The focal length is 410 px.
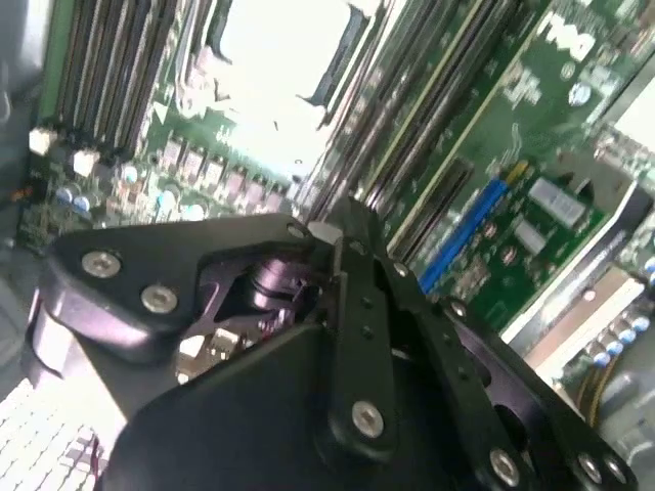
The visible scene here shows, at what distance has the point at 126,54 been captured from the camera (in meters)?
0.172

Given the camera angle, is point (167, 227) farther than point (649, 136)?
No

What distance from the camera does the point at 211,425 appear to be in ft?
0.197

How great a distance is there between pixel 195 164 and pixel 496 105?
0.449ft

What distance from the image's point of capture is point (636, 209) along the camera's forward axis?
0.400 ft

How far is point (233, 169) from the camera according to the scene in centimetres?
18.8

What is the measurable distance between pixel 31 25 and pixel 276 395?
0.190m

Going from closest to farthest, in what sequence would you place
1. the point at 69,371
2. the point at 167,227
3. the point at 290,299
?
the point at 69,371 < the point at 167,227 < the point at 290,299

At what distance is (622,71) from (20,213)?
0.955 feet

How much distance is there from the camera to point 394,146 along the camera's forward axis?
183 mm

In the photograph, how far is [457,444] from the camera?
0.069 metres

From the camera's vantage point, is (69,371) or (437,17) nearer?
(69,371)

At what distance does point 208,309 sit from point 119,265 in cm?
2.7

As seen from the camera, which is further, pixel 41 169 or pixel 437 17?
pixel 41 169

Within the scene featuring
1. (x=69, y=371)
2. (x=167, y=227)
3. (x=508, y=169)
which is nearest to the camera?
(x=69, y=371)

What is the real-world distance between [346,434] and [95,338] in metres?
0.045

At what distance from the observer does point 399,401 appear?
8.0 cm

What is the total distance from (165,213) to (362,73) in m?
0.118

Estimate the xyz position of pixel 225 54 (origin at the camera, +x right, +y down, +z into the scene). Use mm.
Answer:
(-41, -77, 165)

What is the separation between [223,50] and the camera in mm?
165

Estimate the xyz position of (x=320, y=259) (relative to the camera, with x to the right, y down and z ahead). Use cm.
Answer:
(-0.2, 0.5, 12.2)

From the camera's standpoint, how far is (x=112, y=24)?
0.546 feet

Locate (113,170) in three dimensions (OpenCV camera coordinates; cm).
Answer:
(-9.6, -3.2, 18.1)
